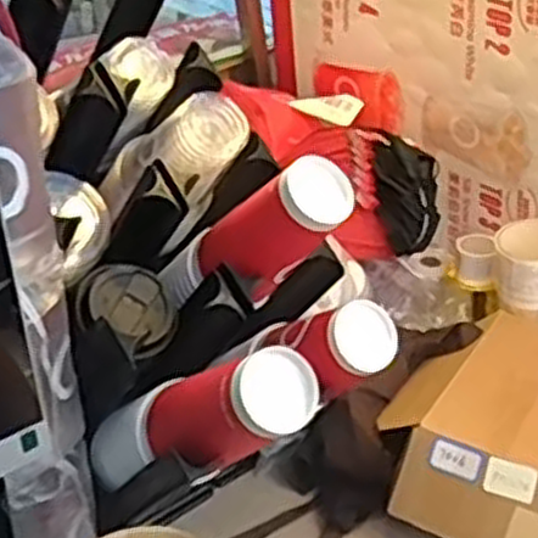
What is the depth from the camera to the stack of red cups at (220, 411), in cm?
73.3
